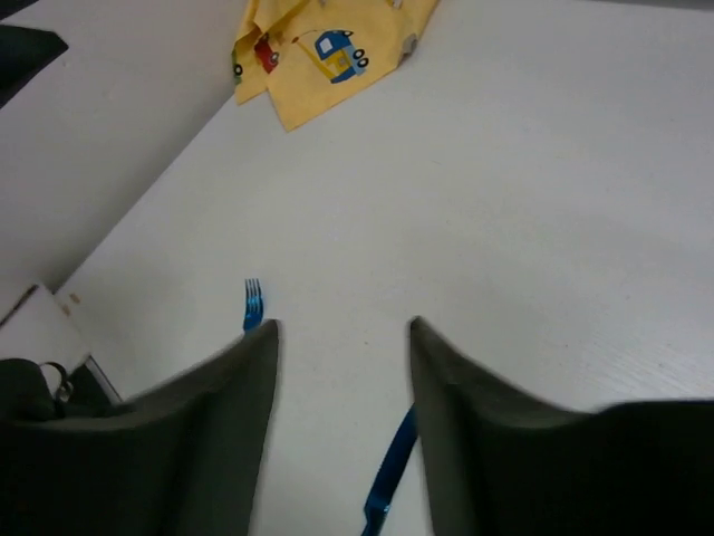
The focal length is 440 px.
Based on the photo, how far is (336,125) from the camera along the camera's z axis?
0.572 metres

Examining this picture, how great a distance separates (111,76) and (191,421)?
0.670 meters

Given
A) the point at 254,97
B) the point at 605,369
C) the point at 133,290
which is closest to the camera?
the point at 605,369

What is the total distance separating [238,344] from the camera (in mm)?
118

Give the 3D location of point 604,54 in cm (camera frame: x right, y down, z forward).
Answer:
(26.3, -23.3, 46.8)

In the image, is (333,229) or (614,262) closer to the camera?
(614,262)

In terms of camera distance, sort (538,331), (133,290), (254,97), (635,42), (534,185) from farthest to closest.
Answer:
(254,97)
(133,290)
(635,42)
(534,185)
(538,331)

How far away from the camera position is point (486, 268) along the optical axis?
1.319 ft

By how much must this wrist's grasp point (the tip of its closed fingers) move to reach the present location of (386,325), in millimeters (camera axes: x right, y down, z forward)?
(31, 32, 266)

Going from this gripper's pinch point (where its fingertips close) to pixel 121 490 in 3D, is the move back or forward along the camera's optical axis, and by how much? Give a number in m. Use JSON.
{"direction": "back", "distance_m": 0.094}

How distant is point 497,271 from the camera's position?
1.301 ft

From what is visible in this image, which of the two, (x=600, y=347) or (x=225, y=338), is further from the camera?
(x=225, y=338)

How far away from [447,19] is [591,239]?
0.388 meters

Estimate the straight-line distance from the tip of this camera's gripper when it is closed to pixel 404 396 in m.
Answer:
0.249

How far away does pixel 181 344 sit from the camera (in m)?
0.498

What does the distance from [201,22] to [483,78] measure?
42.1 cm

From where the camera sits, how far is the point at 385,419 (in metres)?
0.375

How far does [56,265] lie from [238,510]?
704 millimetres

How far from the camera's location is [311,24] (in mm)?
675

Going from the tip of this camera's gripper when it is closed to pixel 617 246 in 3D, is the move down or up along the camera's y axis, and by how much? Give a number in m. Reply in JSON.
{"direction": "up", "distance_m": 0.040}

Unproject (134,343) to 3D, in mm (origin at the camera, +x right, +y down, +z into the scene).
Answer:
(-270, 87, 527)

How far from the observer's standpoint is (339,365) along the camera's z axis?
1.359ft

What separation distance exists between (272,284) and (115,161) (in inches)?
13.83

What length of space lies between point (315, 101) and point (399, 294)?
33.5cm

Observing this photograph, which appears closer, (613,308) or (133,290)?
(613,308)

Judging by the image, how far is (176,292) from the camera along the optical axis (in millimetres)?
540

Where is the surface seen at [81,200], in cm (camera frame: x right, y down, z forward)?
(-40.3, -10.3, 63.4)
